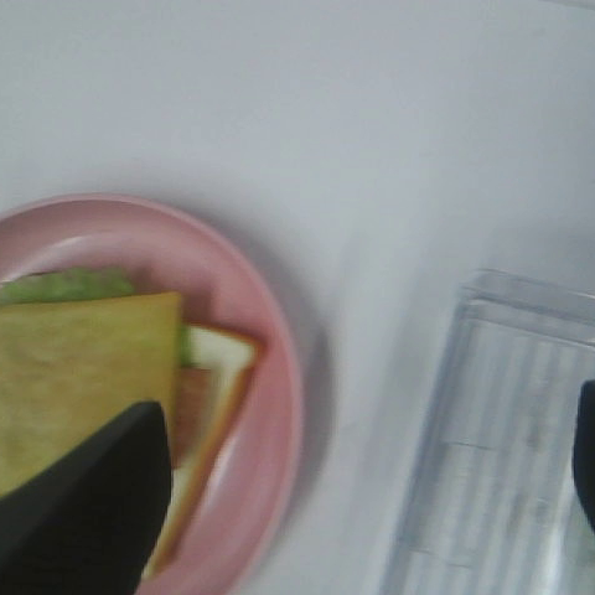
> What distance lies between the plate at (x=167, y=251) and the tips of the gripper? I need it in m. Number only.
0.204
